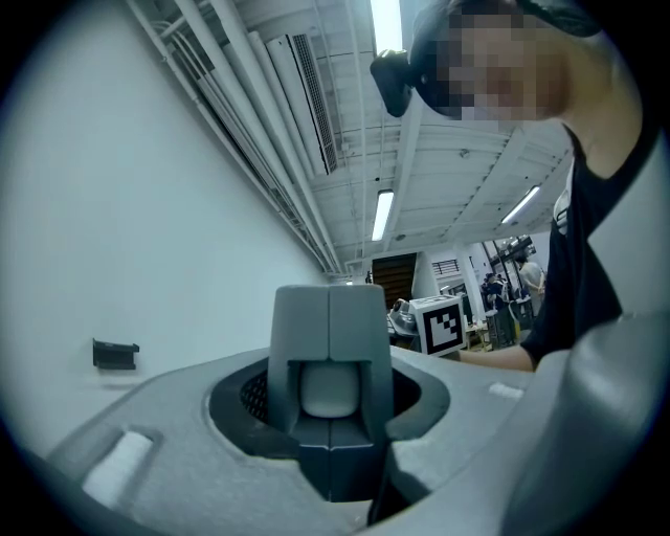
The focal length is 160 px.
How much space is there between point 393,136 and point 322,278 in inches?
123.75

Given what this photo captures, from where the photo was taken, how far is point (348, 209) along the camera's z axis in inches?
98.20

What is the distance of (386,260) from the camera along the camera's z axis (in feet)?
12.990

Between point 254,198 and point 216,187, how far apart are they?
0.547 meters

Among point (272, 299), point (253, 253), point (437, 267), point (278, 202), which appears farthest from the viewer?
point (437, 267)

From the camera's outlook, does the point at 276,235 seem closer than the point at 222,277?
No

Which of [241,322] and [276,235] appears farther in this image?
[276,235]

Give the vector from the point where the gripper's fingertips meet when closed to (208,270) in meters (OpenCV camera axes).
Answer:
(-0.777, -0.024, 0.747)

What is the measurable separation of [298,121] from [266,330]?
6.093 feet

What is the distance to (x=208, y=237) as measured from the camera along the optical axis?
2.909 feet

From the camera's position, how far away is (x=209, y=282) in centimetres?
85.2

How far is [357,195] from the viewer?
2.201 meters

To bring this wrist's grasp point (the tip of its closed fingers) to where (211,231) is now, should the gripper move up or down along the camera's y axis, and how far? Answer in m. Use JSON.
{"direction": "up", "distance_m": 0.285}

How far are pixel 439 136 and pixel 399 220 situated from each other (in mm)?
1696

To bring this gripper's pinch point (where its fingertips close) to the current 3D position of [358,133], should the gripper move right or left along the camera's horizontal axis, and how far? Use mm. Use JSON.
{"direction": "right", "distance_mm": 280}

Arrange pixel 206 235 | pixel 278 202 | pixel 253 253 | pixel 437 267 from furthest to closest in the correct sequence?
pixel 437 267 → pixel 278 202 → pixel 253 253 → pixel 206 235

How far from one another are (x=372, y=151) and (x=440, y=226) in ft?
7.694

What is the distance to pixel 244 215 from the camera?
1.300 metres

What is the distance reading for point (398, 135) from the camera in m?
1.346

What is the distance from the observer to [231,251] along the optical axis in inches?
43.23

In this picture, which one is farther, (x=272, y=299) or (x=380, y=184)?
(x=380, y=184)

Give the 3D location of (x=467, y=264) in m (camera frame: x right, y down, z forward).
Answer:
(3.411, -0.040, 3.227)

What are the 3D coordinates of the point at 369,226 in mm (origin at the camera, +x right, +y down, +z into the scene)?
(747, -767, 2982)

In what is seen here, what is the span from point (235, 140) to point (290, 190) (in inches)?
28.41

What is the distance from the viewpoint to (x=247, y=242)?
1.311 m

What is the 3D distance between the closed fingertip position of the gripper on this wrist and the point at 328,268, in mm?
3837

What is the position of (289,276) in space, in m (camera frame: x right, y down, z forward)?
(-0.547, 0.146, 2.064)
